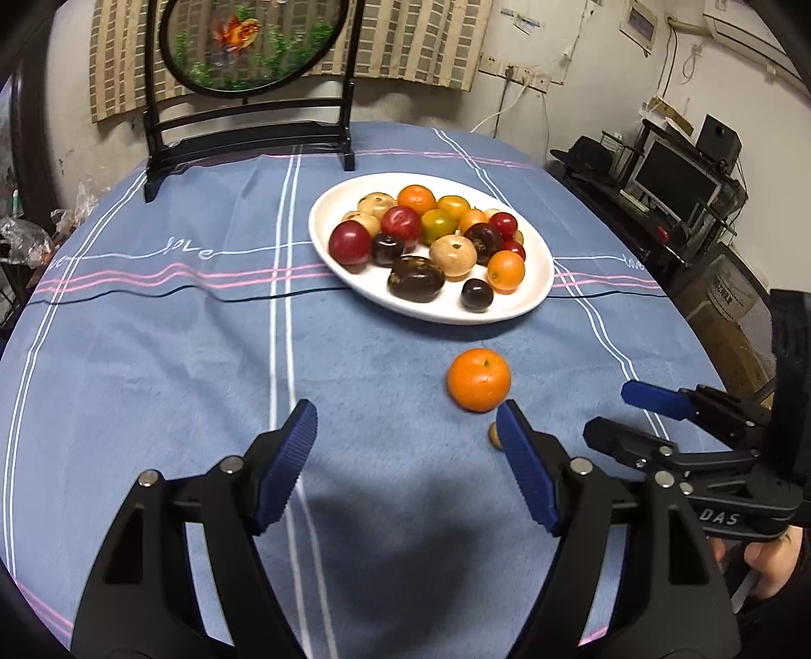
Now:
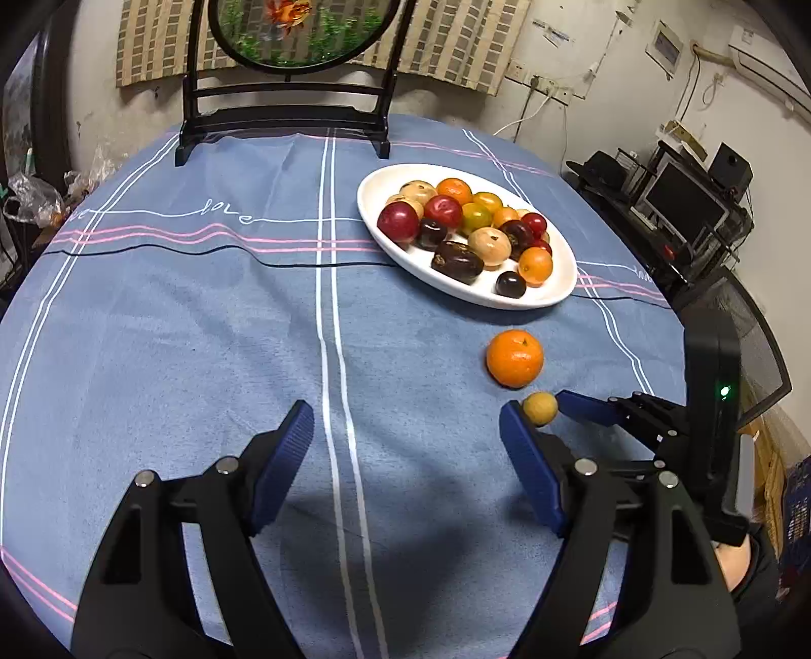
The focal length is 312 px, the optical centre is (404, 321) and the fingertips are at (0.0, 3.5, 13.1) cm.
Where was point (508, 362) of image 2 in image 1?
[469, 387]
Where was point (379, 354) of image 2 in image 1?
[332, 386]
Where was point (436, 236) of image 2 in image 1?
[392, 252]
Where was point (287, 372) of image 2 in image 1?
[238, 413]
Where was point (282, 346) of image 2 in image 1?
[231, 388]
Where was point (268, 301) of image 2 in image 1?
[220, 342]
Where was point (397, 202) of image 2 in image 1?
[347, 221]
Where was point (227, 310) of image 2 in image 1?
[184, 354]
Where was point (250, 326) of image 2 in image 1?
[204, 370]
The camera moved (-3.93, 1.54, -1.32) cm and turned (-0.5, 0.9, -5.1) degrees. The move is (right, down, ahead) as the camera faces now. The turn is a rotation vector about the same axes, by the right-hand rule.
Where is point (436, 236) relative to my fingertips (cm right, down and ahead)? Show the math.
Same point in image 1: (392, 252)
Lens distortion: small
With the camera's turn undone = (392, 252) rotated by (0.5, -0.9, 5.1) degrees = (393, 248)
Parallax in x = 393 - 436 = -43 px
Pixels from centre = 393 - 404 = -11 px
Depth = (focal length * move right - pixels from centre * move ahead) / parallax = (312 * (-3.93) - (-11) * (-1.32)) / (-43) = (-1226.16 - 14.52) / (-43) = -1240.68 / (-43) = 28.9 cm
Right of the camera ≈ 3.0 cm
Down from the camera ≈ -8.1 cm
Offset = (right, down, depth) - fingertips = (3.0, -8.1, 28.9) - (0.0, 3.5, 13.1) = (3.0, -11.6, 15.8) cm
Is that point where the fingertips would close? no
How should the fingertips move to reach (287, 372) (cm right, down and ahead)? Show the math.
Same point in image 1: (238, 413)
Lens distortion: too large to triangulate
Estimated depth ≈ 18.4 cm
Right of the camera ≈ -7.4 cm
Down from the camera ≈ 3.2 cm
Offset = (right, down, depth) - fingertips = (-7.4, 3.2, 18.4) - (0.0, 3.5, 13.1) = (-7.4, -0.3, 5.3) cm
Is that point where the fingertips would close? no
